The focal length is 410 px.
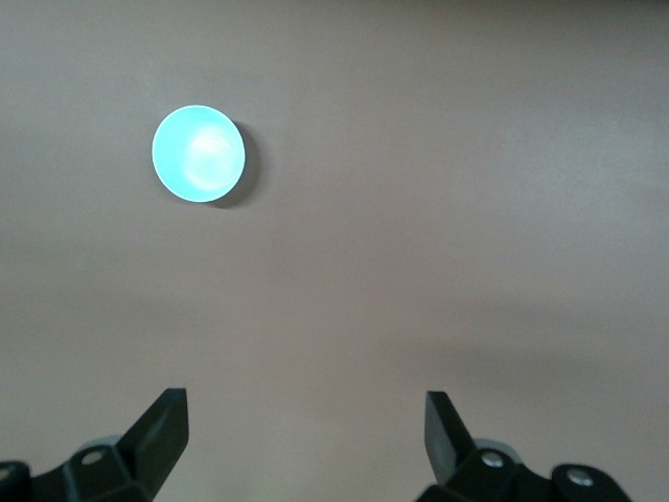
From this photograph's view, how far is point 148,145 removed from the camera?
1.816 ft

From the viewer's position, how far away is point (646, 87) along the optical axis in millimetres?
511

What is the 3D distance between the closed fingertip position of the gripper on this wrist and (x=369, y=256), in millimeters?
404

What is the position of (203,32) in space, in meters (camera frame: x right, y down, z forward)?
(-0.176, -0.289, 0.528)

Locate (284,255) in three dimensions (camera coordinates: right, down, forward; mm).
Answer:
(-73, 4, 567)

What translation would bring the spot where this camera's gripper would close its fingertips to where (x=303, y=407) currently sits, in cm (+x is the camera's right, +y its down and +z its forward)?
(-3.9, 17.0, 43.5)

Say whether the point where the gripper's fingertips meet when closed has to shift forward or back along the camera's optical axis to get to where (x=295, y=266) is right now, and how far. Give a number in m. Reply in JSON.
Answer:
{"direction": "forward", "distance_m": 0.404}

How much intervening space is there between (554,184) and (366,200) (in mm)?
251

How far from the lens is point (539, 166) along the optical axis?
0.532m

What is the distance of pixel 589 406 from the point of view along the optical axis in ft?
1.887

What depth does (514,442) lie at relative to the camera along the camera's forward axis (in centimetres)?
58.9

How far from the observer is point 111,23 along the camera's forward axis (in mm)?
531

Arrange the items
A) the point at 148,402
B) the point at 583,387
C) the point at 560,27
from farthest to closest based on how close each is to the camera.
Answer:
1. the point at 148,402
2. the point at 583,387
3. the point at 560,27

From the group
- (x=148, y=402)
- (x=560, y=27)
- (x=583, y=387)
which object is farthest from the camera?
(x=148, y=402)

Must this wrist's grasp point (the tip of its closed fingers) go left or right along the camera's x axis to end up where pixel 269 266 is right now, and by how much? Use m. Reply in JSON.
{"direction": "left", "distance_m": 0.085}

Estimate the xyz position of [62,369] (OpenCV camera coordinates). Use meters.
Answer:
(-0.418, 0.178, 0.609)

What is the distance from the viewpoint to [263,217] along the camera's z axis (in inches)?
22.06

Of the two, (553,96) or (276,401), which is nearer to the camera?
(553,96)

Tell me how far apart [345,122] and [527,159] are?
0.804 feet

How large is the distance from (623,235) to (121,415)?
77.1 centimetres

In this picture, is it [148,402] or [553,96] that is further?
[148,402]

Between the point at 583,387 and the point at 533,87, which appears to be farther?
the point at 583,387

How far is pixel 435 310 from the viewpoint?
567mm

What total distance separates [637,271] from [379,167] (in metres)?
0.378

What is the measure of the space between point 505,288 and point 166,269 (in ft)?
1.568

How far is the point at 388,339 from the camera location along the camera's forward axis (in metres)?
0.576

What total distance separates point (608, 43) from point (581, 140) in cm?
12.1
